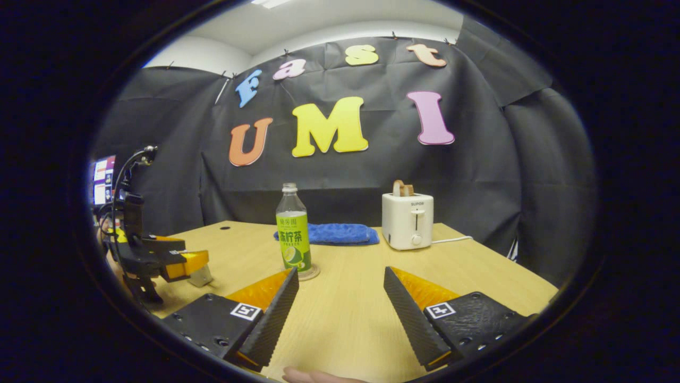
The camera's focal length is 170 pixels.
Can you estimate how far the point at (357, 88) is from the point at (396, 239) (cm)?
They're about 76.8 centimetres apart.

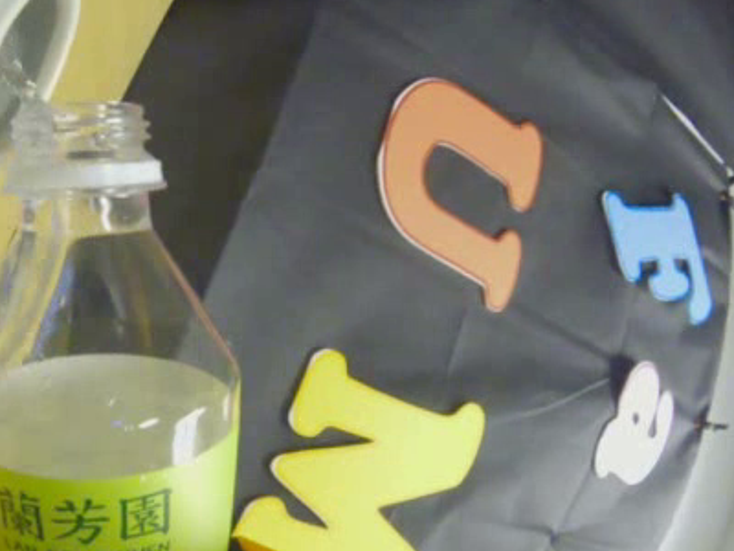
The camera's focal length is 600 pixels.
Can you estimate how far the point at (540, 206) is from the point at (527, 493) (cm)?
They're about 50.0 centimetres apart.

